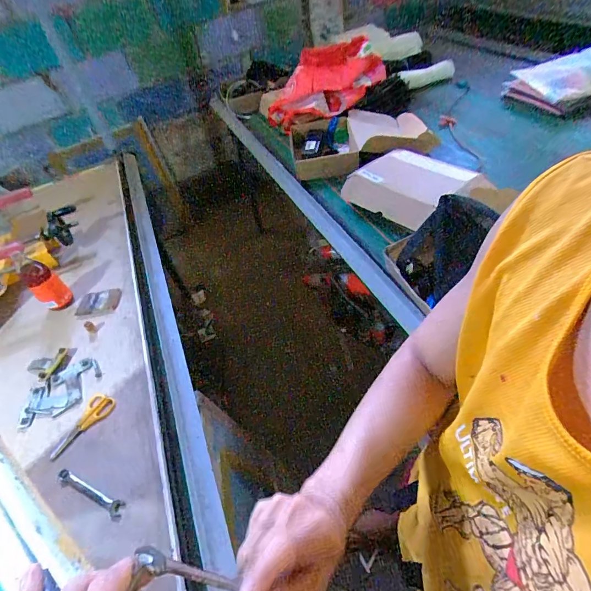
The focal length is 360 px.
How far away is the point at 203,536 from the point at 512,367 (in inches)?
19.57

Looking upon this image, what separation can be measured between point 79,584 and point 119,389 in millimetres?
522

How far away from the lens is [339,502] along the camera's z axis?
350 millimetres

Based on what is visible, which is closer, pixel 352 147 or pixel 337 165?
pixel 337 165

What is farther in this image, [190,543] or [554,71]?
[554,71]

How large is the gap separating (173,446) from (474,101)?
4.609 feet

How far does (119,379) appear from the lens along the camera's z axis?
0.721 meters

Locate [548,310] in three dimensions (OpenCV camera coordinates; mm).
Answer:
(172, 10, 246)

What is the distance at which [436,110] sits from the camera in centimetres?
130.8

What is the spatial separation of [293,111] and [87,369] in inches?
44.21

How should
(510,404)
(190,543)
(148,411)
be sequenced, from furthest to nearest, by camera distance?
1. (148,411)
2. (190,543)
3. (510,404)

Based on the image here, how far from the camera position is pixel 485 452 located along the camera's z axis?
0.320 meters

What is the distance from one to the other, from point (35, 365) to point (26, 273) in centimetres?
24.4

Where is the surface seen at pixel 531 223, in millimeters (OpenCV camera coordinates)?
(179, -55, 274)

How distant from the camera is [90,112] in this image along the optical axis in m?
1.734

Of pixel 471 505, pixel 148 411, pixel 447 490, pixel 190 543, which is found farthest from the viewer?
pixel 148 411

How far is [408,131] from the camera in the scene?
1339 mm

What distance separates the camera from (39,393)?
2.405 feet

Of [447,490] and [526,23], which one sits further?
[526,23]

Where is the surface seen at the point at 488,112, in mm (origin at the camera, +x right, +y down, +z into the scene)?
(654, -621, 1227)

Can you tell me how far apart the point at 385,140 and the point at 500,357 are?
39.26 inches

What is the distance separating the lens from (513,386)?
274 mm

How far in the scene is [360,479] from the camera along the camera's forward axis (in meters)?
0.371
